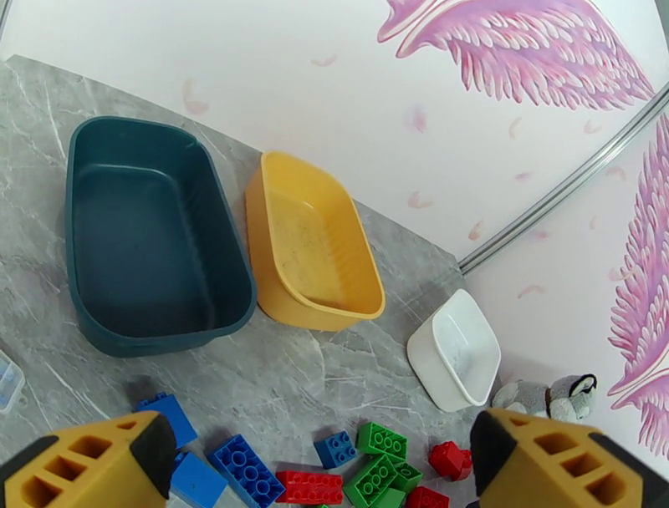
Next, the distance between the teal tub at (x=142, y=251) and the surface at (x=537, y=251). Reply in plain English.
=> About 856 millimetres.
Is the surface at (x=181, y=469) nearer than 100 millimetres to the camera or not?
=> no
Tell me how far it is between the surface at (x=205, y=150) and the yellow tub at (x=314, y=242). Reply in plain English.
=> About 211 millimetres apart.
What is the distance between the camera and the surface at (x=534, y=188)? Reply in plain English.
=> 736 millimetres from the camera.
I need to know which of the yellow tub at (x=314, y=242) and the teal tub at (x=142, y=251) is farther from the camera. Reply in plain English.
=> The farther one is the yellow tub.
